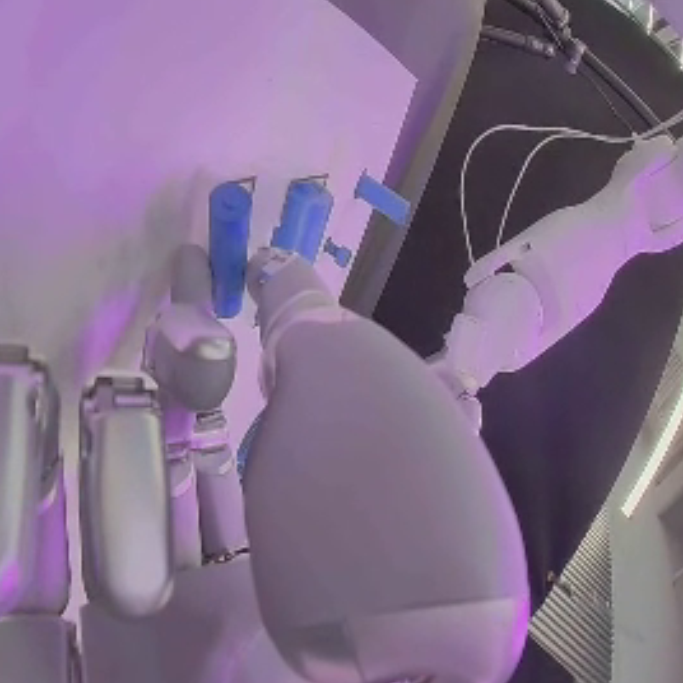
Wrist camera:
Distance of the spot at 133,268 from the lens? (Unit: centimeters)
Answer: Roughly 10.1 cm.
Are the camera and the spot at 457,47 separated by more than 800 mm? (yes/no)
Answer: No.
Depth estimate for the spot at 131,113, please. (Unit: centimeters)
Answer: Roughly 7.4 cm.
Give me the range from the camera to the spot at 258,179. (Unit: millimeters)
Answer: Roughly 129 mm.
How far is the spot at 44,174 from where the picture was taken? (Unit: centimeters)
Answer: Roughly 5.8 cm.
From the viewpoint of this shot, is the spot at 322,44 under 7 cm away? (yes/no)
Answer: No.
